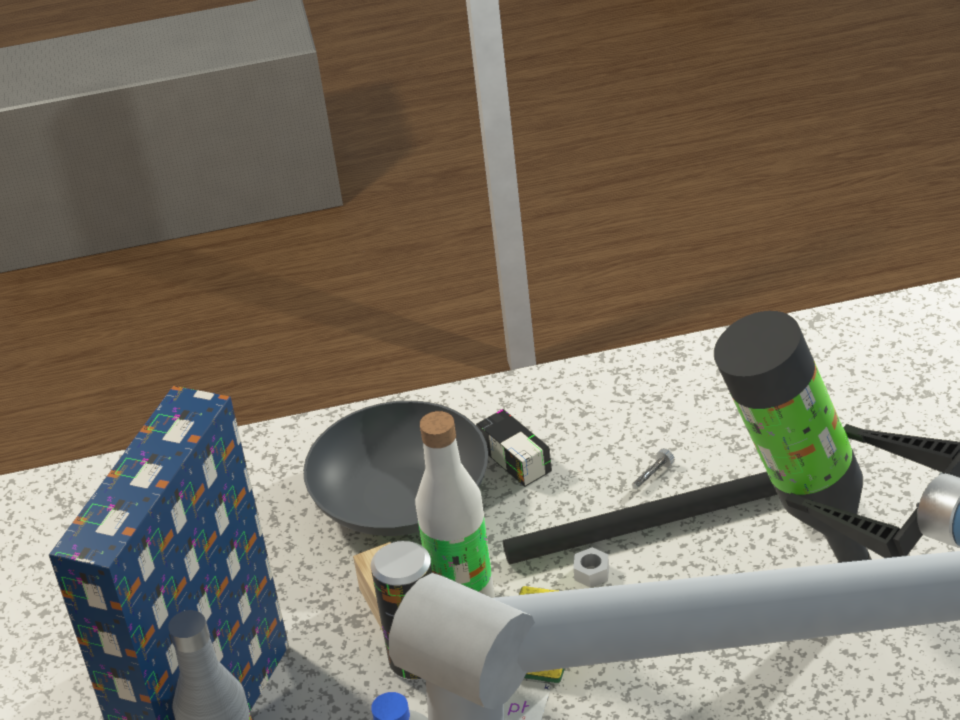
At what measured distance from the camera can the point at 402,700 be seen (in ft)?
5.28

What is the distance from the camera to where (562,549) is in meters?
1.91

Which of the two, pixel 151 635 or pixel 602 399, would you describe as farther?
pixel 602 399

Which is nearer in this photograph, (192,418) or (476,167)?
(192,418)

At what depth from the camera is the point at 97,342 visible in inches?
147.05

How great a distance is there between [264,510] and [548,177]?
209.6cm

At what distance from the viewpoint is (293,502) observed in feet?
6.60

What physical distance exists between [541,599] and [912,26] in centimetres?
327.1

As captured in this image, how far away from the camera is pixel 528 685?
1795 mm

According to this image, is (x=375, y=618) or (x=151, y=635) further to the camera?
(x=375, y=618)

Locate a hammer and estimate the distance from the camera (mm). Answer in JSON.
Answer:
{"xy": [638, 517], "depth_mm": 1916}

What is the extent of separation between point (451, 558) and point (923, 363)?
59.3cm

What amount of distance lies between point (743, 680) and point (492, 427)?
0.39 metres

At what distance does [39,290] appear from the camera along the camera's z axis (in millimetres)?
3880

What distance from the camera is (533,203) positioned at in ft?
12.93

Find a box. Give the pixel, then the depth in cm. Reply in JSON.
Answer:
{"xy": [171, 561], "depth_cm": 161.3}

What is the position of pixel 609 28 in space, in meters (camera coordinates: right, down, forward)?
(0.289, -0.740, 4.428)

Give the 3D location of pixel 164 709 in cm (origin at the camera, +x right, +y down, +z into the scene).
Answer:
(-26.2, 29.0, 164.4)

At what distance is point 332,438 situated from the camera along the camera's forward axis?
2.03m
